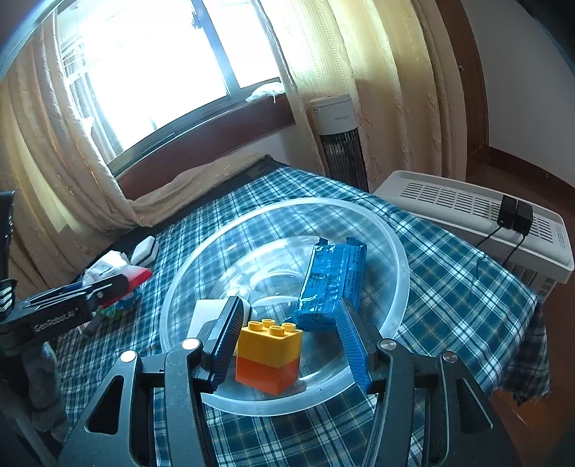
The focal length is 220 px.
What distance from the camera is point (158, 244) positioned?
1.264 ft

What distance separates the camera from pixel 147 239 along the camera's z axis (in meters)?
0.366

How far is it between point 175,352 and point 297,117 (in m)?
0.601

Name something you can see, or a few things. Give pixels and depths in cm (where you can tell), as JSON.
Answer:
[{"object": "clear bowl", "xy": [395, 244]}, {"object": "yellow-orange block", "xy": [268, 355], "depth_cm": 11.9}]

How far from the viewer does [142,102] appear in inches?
20.04

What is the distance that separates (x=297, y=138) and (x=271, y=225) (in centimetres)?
47.0

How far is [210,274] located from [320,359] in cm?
17.6

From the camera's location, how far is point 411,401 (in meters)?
0.046

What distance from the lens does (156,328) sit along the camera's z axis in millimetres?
221

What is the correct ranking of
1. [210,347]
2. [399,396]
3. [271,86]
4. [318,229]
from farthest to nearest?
1. [271,86]
2. [318,229]
3. [210,347]
4. [399,396]

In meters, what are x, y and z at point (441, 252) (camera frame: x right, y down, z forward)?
(0.143, 0.008, 0.170)

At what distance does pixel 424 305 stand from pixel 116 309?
390 mm

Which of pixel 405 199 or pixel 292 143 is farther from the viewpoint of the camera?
pixel 292 143

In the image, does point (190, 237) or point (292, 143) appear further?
point (292, 143)

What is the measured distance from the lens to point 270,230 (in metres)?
0.296

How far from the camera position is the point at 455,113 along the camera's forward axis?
2.306ft

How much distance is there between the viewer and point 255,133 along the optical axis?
59.2cm

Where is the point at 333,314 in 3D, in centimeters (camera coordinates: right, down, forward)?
(3.1, 4.9, 14.6)
